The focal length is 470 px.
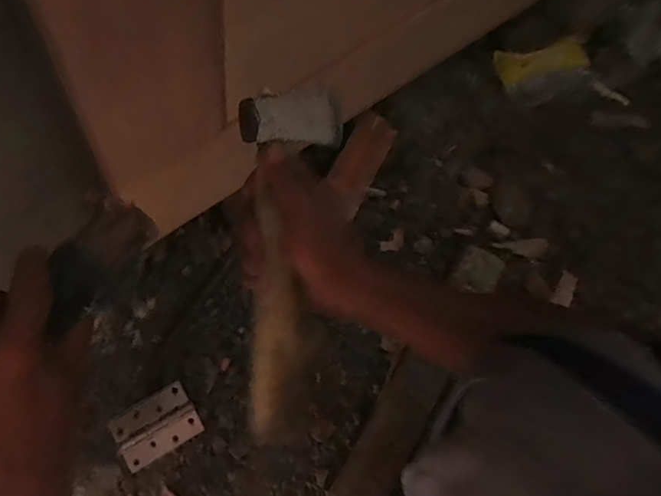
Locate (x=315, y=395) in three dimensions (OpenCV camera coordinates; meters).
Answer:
(-0.023, 0.192, 0.608)

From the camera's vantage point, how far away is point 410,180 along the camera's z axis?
0.711 m

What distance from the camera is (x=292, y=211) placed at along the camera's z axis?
344mm

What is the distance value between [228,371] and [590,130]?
27.59 inches

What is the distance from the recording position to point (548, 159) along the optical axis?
2.531ft

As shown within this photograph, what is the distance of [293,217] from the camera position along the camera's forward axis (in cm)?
34.5

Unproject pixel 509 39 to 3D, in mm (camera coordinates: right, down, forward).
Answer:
(344, -411, 1003)

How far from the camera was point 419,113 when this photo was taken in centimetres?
75.7

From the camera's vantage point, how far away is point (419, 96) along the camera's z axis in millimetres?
761

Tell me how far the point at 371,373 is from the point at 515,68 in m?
0.604

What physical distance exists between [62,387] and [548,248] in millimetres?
695

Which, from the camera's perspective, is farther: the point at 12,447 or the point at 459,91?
the point at 459,91

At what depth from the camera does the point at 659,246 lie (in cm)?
76.6

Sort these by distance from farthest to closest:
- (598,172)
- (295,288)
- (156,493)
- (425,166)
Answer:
(598,172), (425,166), (156,493), (295,288)

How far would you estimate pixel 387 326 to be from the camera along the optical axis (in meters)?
0.393

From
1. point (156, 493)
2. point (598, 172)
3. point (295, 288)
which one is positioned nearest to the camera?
point (295, 288)

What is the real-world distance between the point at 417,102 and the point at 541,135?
20.5 centimetres

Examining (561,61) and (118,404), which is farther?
(561,61)

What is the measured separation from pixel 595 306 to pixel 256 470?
542 mm

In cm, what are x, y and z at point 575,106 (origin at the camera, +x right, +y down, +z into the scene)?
(39.8, -23.4, 85.8)

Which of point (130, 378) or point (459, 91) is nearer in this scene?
point (130, 378)

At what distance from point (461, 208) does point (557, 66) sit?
345 millimetres

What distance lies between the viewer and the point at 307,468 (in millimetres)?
585
